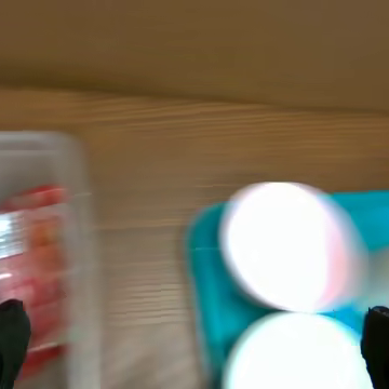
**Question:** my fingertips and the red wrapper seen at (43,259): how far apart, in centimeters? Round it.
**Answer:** About 21 centimeters

